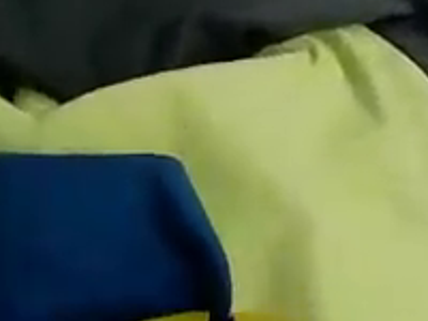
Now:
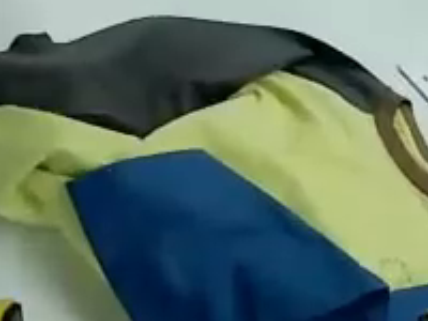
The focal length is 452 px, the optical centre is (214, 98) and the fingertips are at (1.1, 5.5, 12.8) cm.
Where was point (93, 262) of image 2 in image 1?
out of view
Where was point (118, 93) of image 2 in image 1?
[48, 23]
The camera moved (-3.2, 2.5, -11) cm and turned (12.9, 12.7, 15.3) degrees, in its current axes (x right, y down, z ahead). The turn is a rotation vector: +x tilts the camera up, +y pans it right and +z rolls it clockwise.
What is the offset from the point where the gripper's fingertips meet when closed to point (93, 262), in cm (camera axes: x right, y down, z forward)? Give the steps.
Match in image 1: out of view, so can't triangulate
Depth ≈ 17.1 cm
Right of the camera ≈ -4.9 cm
Down from the camera ≈ 6.7 cm
From the fingertips = (right, down, depth) − fingertips = (-4.9, 6.7, 17.1) − (1.1, 5.5, 12.8) = (-6.0, 1.2, 4.3) cm
Between the fingers? no
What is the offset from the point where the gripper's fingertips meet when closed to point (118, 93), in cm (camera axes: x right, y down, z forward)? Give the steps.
Match in image 1: (48, 23)
Lens distortion: large, but it mostly cancels out here
With the camera's turn undone = (48, 23) rotated by (-12.9, -12.7, -15.3) degrees = (-79, 188)
Disparity in x = -79 − 118 = -197 px
Pixels from centre = -79 − 214 = -293 px
Depth = (focal length × move right − pixels from centre × move ahead) / disparity = (452 × (-3.2) − (-293) × (-11)) / (-197) = (-1446.4 − 3223) / (-197) = -4669.4 / (-197) = 23.7 cm
Right of the camera = (x − centre x) × depth / focal length = (118 − 214) × 23.7 / 452 = -5.0 cm
Down from the camera = (y − centre y) × depth / focal length = (93 − 98) × 23.7 / 452 = -0.3 cm
From the fingertips = (right, down, depth) − fingertips = (-5.0, -0.3, 23.7) − (1.1, 5.5, 12.8) = (-6.1, -5.8, 10.9) cm
Between the fingers? no
